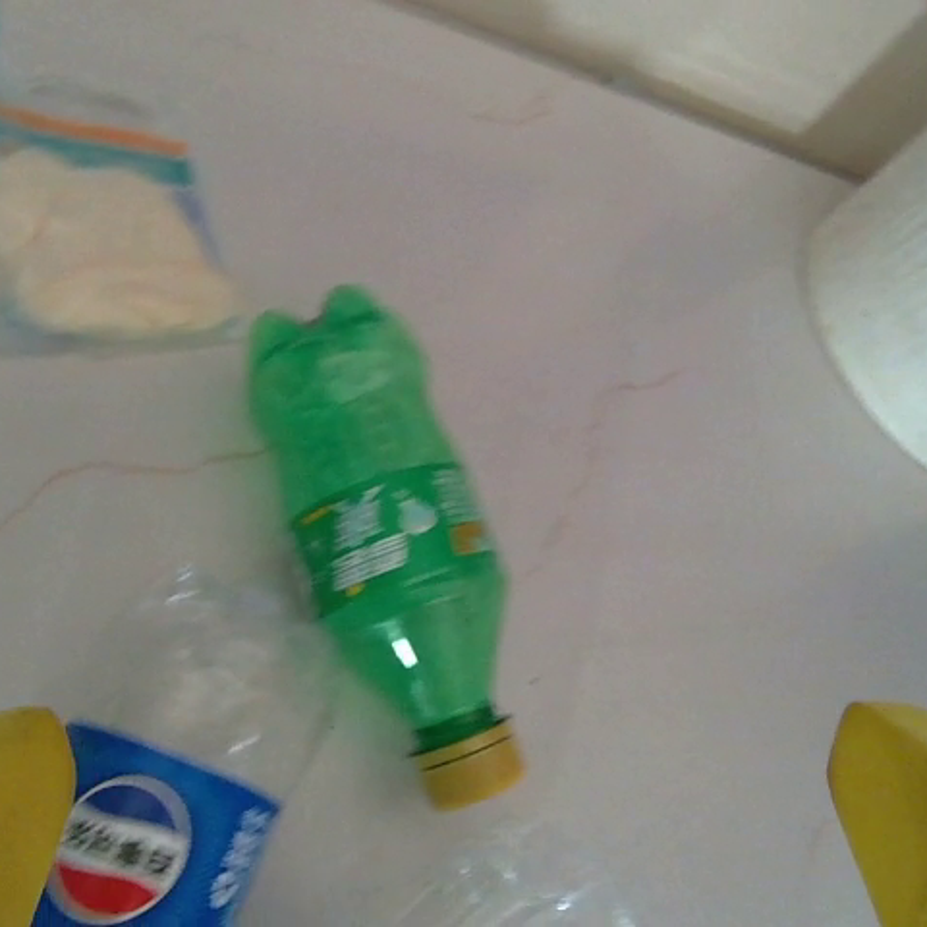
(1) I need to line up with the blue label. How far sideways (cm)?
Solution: For the blue label: 5.8 centimeters to the left.
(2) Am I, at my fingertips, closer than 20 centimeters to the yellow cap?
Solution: Yes.
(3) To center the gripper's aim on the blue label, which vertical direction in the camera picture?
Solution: The answer is down.
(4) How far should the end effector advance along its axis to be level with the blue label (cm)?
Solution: 3.8 centimeters forward.
